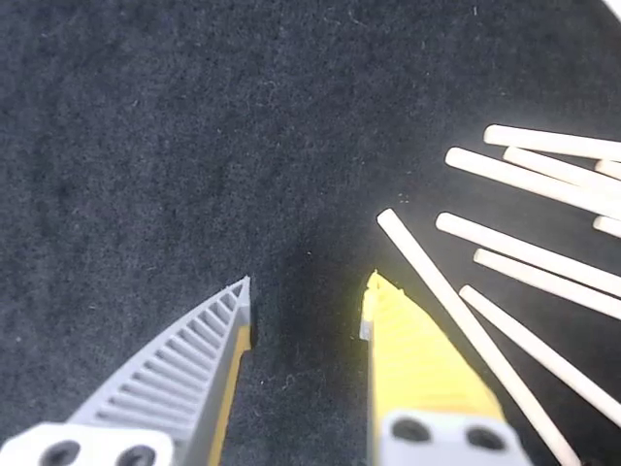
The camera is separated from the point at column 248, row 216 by 139 mm.
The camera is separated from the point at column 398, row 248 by 140 mm.
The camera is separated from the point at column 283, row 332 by 140 mm.
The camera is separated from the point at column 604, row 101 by 136 mm.
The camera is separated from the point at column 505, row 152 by 138 mm.
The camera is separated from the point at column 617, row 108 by 136 mm.
